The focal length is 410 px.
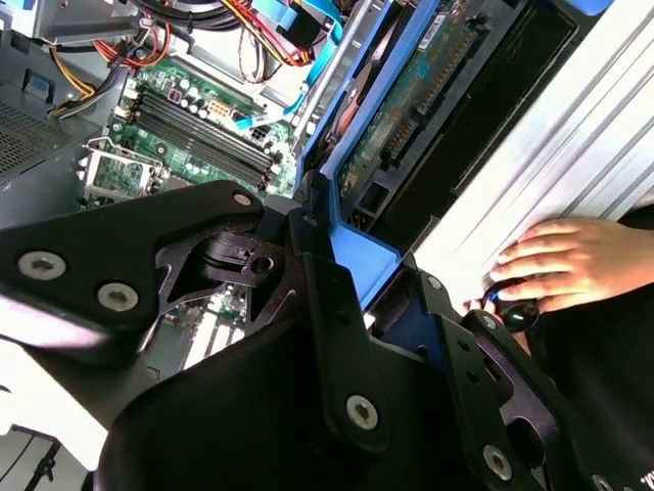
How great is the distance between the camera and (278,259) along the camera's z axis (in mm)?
110

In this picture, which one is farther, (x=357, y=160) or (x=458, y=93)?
(x=357, y=160)

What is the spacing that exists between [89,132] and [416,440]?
0.410 m

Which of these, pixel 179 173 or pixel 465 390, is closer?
pixel 465 390

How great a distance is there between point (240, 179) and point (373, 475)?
0.370 m

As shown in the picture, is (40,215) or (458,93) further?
(40,215)

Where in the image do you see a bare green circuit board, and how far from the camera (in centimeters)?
(406,109), 12.8 centimeters

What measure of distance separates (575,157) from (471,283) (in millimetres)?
179

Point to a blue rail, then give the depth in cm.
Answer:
(358, 257), 13.0 cm

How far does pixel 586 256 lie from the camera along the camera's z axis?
0.424 meters

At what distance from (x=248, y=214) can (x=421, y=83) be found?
0.223 ft

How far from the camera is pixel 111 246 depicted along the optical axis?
0.074m

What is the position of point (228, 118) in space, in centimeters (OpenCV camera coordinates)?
(-9.0, -11.5, 37.2)

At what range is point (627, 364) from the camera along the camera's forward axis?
0.537 meters

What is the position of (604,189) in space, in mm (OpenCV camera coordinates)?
(301, -58, 432)

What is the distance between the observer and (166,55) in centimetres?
35.7

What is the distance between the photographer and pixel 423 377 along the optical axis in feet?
0.291

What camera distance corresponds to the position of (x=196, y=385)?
6.4 centimetres

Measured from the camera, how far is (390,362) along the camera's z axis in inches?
3.48
